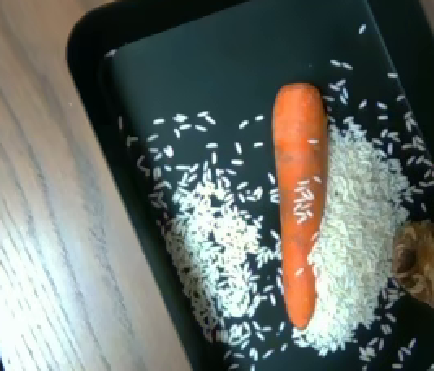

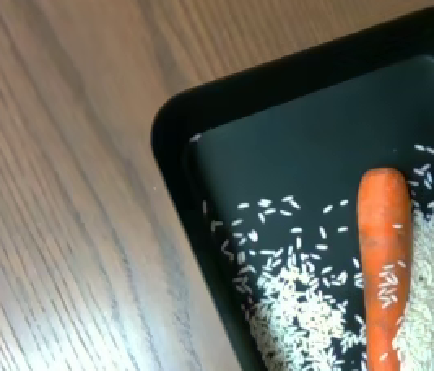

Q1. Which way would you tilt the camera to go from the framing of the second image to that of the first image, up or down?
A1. down

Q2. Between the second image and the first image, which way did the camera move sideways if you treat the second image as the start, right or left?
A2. right

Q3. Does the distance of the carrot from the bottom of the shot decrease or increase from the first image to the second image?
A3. decrease

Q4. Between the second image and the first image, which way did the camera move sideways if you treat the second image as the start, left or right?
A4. right

